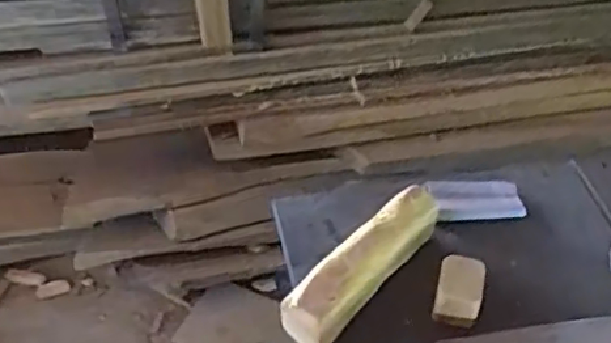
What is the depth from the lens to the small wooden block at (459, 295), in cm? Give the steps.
Edges: (466, 256), (453, 326)
Actual size across the view ≈ 6.0 cm
Size in the image = √((466 − 453)² + (326 − 256)²) = 71 px
Focal length ≈ 730 px
Distance from the camera = focal length × actual size / size in the image = 730 × 6.0 / 71 = 61.7 cm
